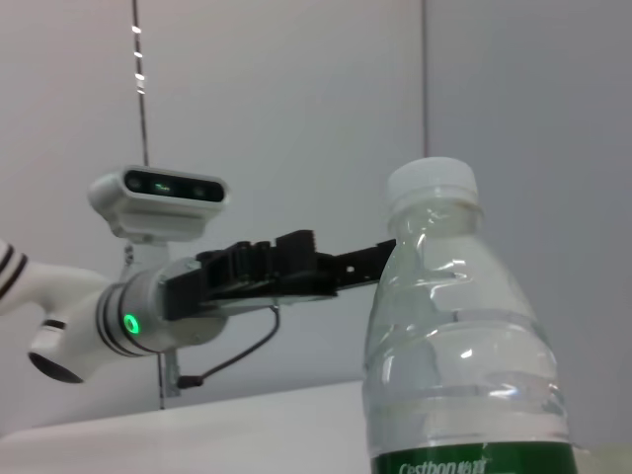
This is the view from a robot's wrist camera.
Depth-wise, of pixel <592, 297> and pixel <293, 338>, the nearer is pixel <592, 297>.
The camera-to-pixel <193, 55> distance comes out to 0.811 m.
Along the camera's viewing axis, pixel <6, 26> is 0.743 m out.
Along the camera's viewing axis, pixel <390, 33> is 0.879 m out.
